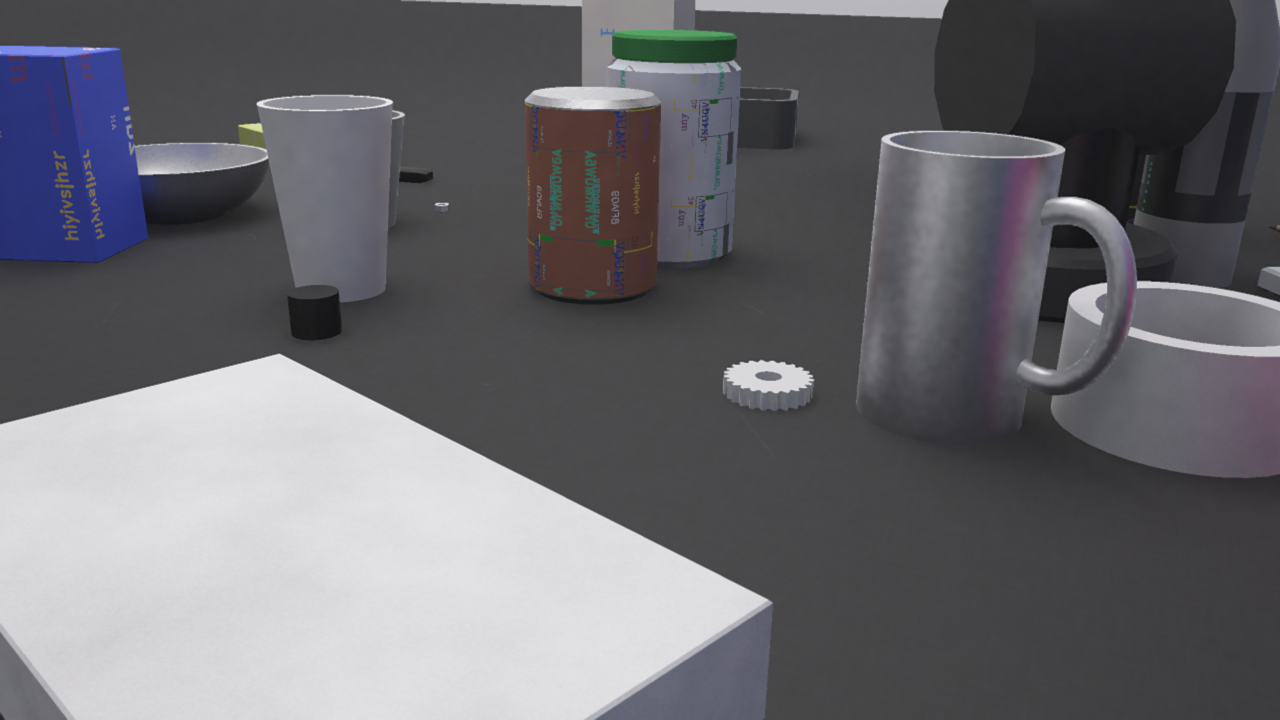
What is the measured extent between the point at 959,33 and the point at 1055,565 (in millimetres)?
358

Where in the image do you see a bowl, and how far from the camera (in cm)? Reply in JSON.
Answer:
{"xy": [197, 187], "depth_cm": 70.1}

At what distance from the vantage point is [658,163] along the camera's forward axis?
57.4cm

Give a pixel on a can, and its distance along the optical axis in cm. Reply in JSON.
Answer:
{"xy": [592, 193], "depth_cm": 55.0}

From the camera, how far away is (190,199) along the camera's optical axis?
0.706m

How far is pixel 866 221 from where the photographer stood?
78.3 centimetres

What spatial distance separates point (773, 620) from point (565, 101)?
0.328 metres

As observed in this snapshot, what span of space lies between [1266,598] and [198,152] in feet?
2.489

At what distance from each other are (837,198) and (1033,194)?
19.22 inches

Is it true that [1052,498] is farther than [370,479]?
Yes

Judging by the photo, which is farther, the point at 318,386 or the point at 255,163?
the point at 255,163

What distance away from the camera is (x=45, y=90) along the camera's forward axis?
0.601 m

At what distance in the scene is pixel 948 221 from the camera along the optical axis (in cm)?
38.3

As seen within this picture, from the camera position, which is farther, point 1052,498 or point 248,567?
point 1052,498

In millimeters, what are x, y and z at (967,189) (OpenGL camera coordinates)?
(118, 62, -377)

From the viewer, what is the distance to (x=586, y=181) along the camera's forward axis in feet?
1.797

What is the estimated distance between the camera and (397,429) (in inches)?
13.05

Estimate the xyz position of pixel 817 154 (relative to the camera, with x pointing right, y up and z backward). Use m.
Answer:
(0.182, 0.211, -1.073)

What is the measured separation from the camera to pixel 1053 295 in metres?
0.552
